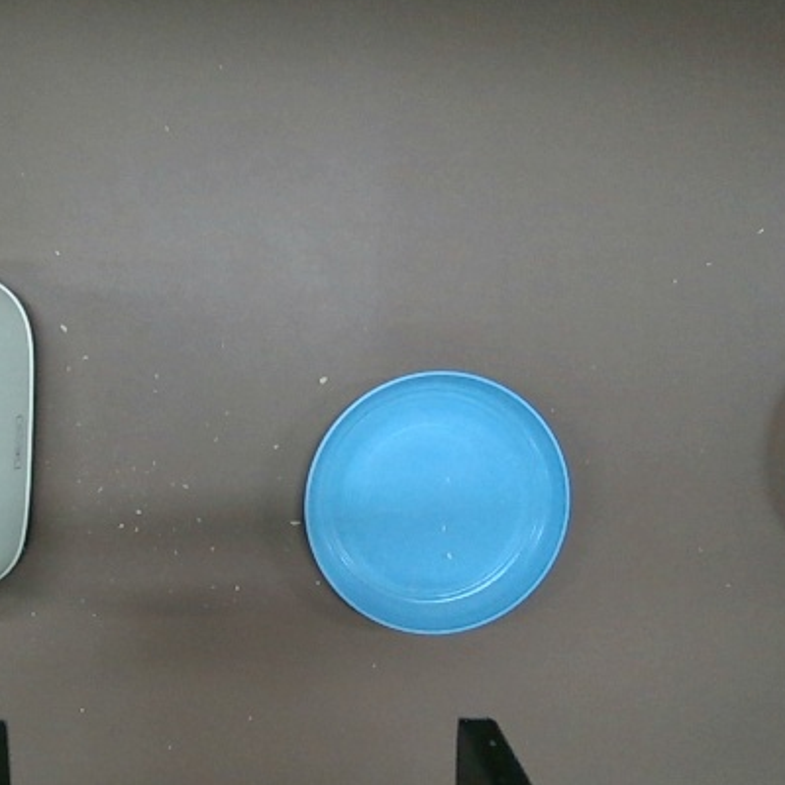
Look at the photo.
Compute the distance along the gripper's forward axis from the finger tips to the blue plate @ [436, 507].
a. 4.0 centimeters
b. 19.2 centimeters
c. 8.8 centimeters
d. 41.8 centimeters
d
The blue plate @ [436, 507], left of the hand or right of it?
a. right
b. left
a
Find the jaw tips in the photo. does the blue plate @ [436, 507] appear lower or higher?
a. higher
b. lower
a
